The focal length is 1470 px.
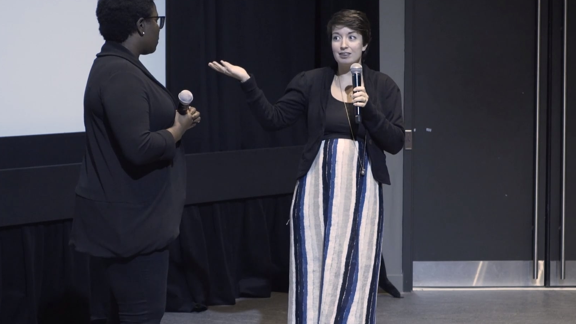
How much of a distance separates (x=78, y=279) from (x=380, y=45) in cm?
240

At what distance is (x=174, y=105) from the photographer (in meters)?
4.46

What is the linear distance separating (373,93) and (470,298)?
10.7 feet

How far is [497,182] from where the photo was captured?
885 centimetres

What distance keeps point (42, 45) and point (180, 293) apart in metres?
1.60

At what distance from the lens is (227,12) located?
321 inches

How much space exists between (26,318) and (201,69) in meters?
1.86

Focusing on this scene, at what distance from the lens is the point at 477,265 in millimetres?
8892

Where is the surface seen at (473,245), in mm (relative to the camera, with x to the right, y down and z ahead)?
(1122, 503, 8900)

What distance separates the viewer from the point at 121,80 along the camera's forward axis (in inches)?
159

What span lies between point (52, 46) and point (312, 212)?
222 cm

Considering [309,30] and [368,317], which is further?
[309,30]

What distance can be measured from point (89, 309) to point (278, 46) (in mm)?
2273

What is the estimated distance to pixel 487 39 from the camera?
8694mm

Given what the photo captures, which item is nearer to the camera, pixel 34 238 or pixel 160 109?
pixel 160 109

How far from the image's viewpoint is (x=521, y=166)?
29.0 feet

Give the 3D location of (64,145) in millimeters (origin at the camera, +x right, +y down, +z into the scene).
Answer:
(-1094, -79, 7238)

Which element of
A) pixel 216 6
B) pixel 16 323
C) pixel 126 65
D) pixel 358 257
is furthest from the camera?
pixel 216 6

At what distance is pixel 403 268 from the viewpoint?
8.59 meters

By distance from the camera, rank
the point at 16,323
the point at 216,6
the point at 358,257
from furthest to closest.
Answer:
the point at 216,6
the point at 16,323
the point at 358,257

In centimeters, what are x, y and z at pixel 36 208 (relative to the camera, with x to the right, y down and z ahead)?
(-113, 21, 661)

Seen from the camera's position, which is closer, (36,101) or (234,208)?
(36,101)

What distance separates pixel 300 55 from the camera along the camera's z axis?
8.77 metres
